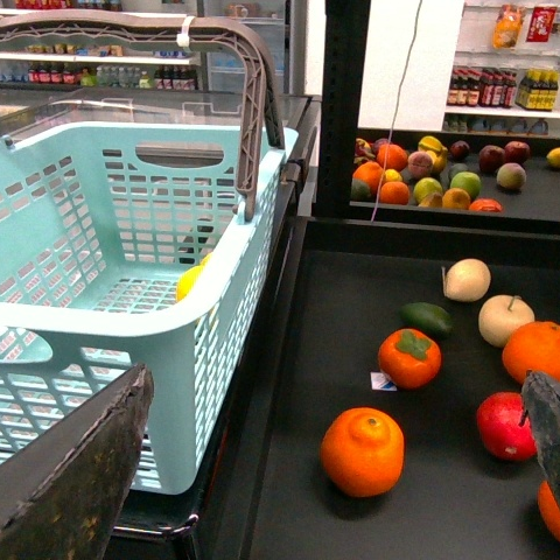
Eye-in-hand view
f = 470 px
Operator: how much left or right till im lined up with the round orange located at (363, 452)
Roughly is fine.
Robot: It's 6 centimeters right.
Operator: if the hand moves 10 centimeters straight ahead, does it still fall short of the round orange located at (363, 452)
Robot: Yes.
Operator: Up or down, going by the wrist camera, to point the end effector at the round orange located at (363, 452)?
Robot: In the picture, down.
